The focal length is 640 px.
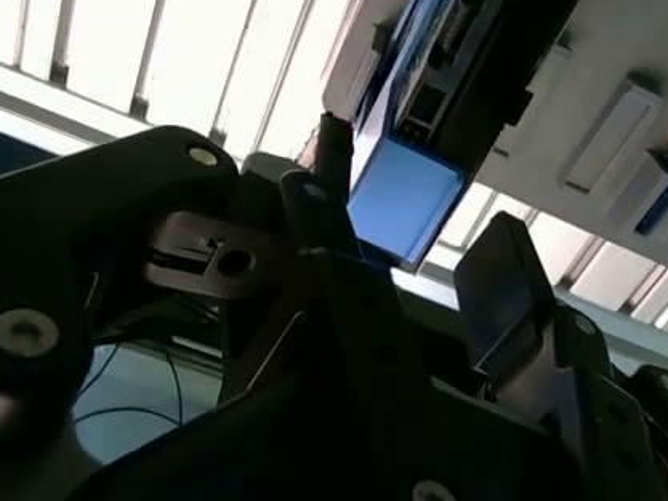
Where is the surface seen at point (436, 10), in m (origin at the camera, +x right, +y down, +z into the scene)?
(0.024, -0.055, 0.143)

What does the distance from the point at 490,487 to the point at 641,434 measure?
2.8 centimetres

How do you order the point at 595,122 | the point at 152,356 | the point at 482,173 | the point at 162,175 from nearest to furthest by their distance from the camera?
the point at 162,175, the point at 595,122, the point at 482,173, the point at 152,356

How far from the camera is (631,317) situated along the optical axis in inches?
13.57

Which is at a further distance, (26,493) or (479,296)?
(479,296)

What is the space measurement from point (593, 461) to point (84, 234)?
71 mm

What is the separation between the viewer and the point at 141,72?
304 millimetres

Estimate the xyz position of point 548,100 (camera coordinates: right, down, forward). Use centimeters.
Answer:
(9.6, -6.7, 27.7)

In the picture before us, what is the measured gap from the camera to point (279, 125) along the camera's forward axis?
31.0cm

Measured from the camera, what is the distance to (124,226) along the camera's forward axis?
90 mm

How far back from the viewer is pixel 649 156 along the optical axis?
283 millimetres

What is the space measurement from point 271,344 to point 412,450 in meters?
0.036

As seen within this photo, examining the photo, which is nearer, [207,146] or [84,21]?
[207,146]

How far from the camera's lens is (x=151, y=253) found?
100mm

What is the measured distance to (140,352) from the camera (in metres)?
1.332

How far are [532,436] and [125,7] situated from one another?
27.1 centimetres

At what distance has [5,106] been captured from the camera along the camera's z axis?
32.0 cm

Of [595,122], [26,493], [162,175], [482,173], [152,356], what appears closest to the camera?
[26,493]

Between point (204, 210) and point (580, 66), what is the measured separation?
222mm

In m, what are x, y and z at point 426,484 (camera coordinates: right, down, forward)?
(0.010, 0.024, 0.065)

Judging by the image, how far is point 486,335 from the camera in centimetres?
12.9

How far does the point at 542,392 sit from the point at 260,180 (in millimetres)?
59

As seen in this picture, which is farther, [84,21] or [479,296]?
[84,21]
